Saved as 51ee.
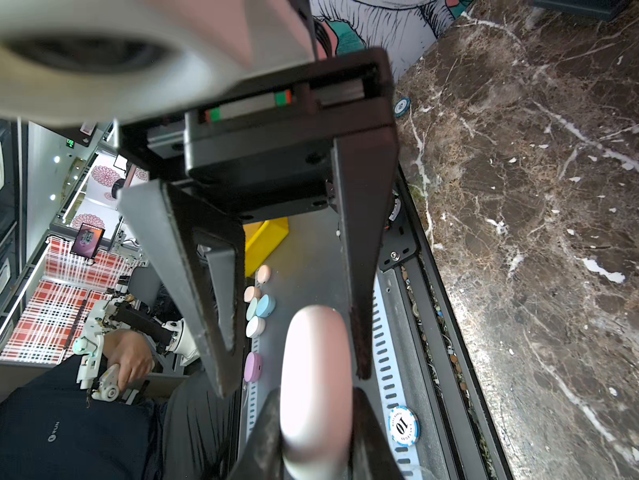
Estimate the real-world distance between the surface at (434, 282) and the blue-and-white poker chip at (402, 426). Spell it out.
seventeen centimetres

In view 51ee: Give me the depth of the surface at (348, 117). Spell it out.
nine centimetres

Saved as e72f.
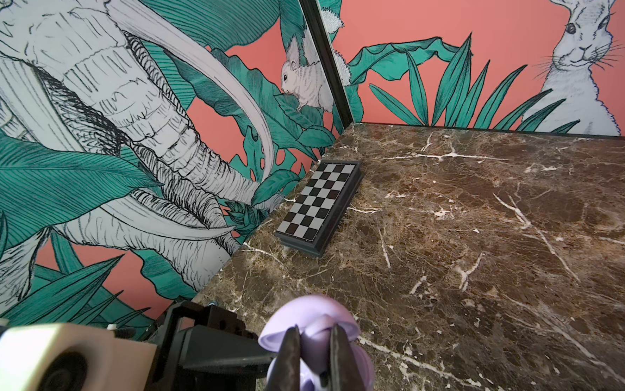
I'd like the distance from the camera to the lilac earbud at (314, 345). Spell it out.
nine centimetres

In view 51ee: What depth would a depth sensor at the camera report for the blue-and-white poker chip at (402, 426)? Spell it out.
thirty-three centimetres

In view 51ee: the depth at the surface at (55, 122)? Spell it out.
five centimetres

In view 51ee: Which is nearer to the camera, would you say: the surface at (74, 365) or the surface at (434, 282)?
the surface at (434, 282)

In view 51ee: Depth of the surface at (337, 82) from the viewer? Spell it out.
ten centimetres

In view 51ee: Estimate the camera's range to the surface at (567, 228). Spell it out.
twenty-eight centimetres

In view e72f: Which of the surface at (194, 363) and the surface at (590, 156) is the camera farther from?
the surface at (590, 156)

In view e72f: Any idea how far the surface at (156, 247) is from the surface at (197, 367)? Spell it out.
fifty centimetres

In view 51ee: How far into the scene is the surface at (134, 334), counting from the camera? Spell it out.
seventy-six centimetres

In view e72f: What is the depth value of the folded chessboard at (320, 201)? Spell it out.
fifty-six centimetres

